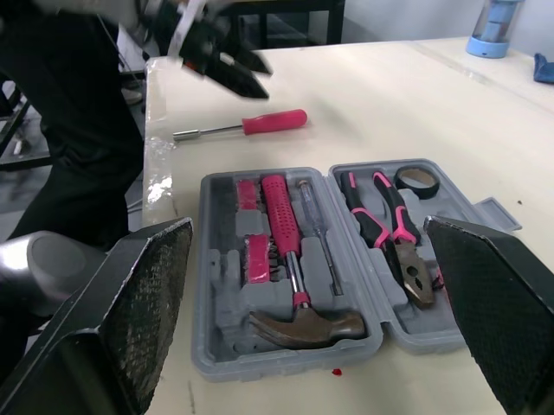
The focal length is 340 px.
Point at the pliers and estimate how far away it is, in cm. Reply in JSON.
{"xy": [409, 268], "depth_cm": 25.5}
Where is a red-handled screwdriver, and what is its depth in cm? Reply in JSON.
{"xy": [289, 120], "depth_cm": 44.8}
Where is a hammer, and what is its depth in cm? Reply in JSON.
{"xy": [310, 330], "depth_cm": 21.8}
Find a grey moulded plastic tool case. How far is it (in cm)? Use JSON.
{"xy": [228, 350], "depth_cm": 22.0}
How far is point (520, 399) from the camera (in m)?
0.063
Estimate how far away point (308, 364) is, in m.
0.204
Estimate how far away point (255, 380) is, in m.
0.210
